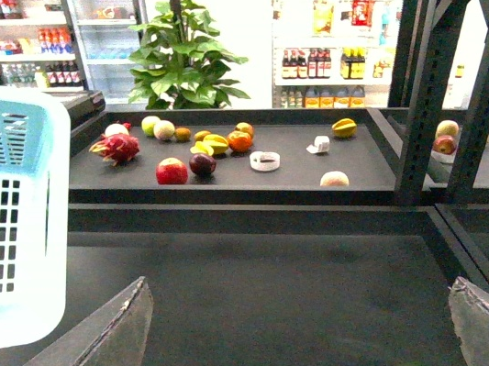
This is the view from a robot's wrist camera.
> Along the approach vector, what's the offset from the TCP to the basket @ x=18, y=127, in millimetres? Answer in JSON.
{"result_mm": 330}
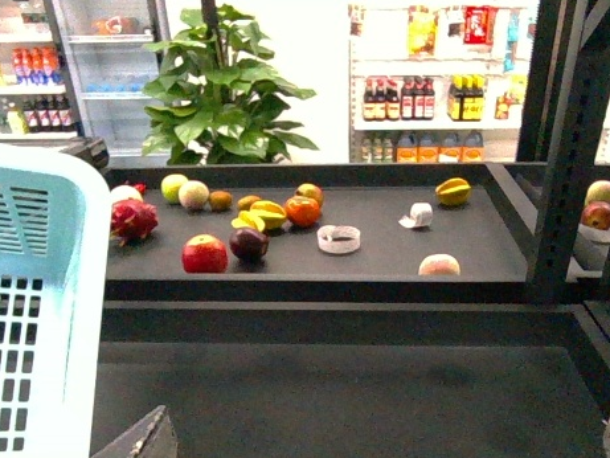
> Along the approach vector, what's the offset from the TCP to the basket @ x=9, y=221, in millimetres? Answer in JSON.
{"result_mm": 319}
